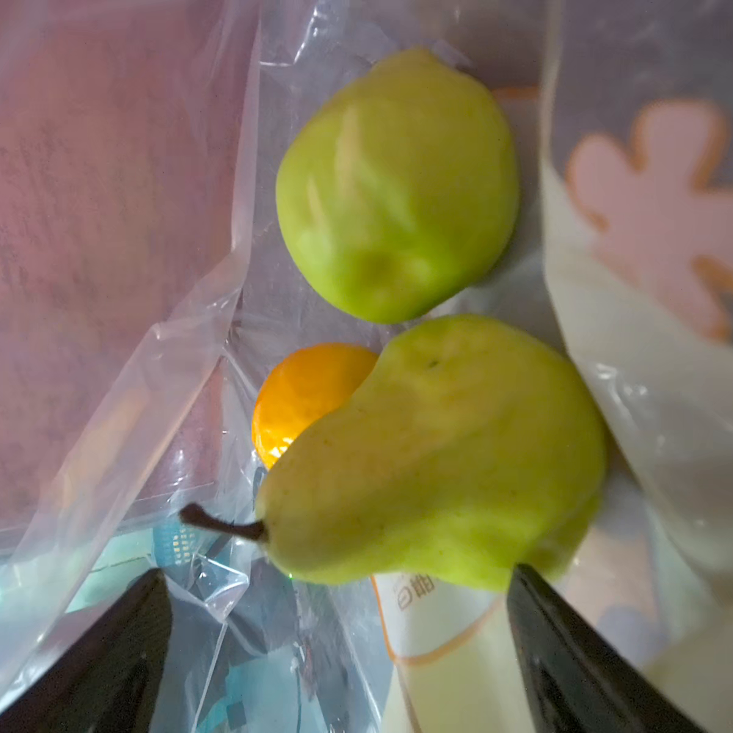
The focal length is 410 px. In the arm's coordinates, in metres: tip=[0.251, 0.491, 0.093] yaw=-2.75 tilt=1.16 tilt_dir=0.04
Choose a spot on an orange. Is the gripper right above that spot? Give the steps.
Orange: at (306, 392)
Going straight down, the gripper lands at: (465, 552)
Error right in the image ≈ -0.078 m
Error up in the image ≈ 0.027 m
Image right, in the arm's axes = (cos(yaw), sin(yaw)) = (cos(-2.75), sin(-2.75)) = (-0.924, -0.382)
Image up, in the arm's axes = (-sin(yaw), cos(yaw)) = (0.382, -0.924)
Move = error right * image right + error up * image up = -0.078 * (-0.924, -0.382) + 0.027 * (0.382, -0.924) = (0.082, 0.005) m
New position = tip + move = (0.251, 0.491) + (0.082, 0.005) = (0.333, 0.496) m
Distance to move = sqrt(0.082^2 + 0.005^2) = 0.082 m
Lined up (within 0.02 m)? 0.082 >= 0.02, so no
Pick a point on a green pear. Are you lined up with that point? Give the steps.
Green pear: at (440, 456)
Going straight down, the gripper lands at: (465, 552)
Error right in the image ≈ -0.001 m
Error up in the image ≈ 0.026 m
Image right, in the arm's axes = (cos(yaw), sin(yaw)) = (cos(-2.75), sin(-2.75)) = (-0.924, -0.382)
Image up, in the arm's axes = (-sin(yaw), cos(yaw)) = (0.382, -0.924)
Move = error right * image right + error up * image up = -0.001 * (-0.924, -0.382) + 0.026 * (0.382, -0.924) = (0.011, -0.024) m
New position = tip + move = (0.251, 0.491) + (0.011, -0.024) = (0.262, 0.467) m
Distance to move = sqrt(0.011^2 + (-0.024)^2) = 0.026 m
Lined up (within 0.02 m)? 0.026 >= 0.02, so no
